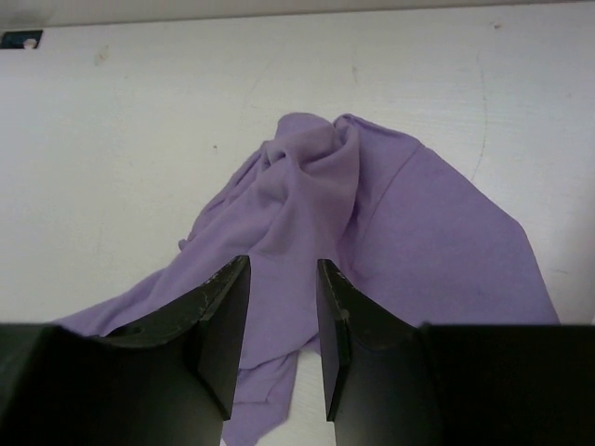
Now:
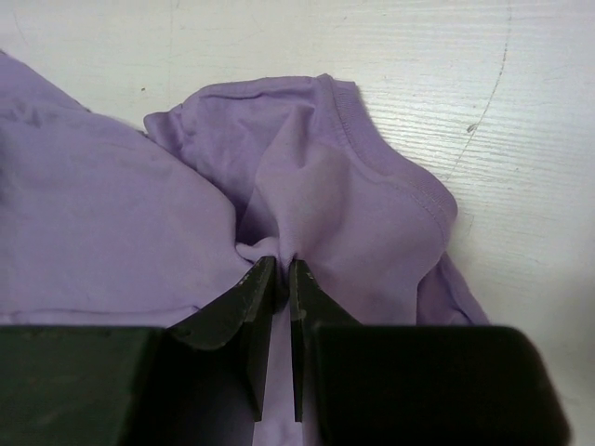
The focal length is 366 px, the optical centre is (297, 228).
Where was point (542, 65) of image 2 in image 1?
[508, 152]
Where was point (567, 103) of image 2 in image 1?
[526, 177]
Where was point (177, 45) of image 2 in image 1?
[246, 117]
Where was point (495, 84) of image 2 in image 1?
[478, 161]
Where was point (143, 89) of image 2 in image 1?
[215, 147]
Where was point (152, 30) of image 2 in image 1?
[227, 106]
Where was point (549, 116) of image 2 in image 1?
[515, 184]
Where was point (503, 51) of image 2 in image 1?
[483, 141]
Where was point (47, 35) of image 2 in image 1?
[139, 102]
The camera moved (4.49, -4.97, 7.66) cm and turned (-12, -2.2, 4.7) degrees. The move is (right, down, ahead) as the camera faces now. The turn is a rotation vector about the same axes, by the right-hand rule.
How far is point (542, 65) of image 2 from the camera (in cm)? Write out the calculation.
Match in image 1: (508, 152)
Lens distortion: small
With the camera's turn undone = (508, 152) rotated by (12, 2.2, -4.7) degrees = (533, 44)
Shift in y = 44 - 65 = -21 px
Pixels from centre = 44 - 228 = -184 px
Depth = (focal length * move down - pixels from centre * move ahead) / shift = (366 * (-4.97) - (-184) * 7.66) / (-21) = (-1819.02 - (-1409.44)) / (-21) = -409.58 / (-21) = 19.5 cm
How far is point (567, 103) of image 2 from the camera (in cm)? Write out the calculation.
Match in image 1: (526, 177)
Lens distortion: small
With the camera's turn undone = (526, 177) rotated by (12, 2.2, -4.7) degrees = (552, 71)
Shift in y = 71 - 103 = -32 px
Pixels from centre = 71 - 228 = -157 px
Depth = (focal length * move down - pixels from centre * move ahead) / shift = (366 * (-4.97) - (-157) * 7.66) / (-32) = (-1819.02 - (-1202.62)) / (-32) = -616.4 / (-32) = 19.3 cm
